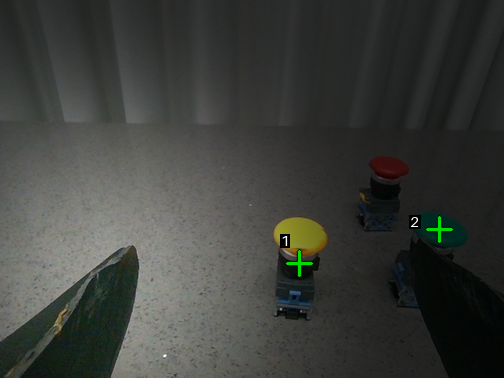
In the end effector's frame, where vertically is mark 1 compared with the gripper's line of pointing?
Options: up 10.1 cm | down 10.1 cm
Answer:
down 10.1 cm
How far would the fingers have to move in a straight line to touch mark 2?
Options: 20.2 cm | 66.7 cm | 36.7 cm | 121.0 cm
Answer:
20.2 cm
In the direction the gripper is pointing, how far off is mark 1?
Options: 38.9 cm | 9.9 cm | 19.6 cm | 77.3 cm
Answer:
9.9 cm
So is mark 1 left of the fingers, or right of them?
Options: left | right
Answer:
right
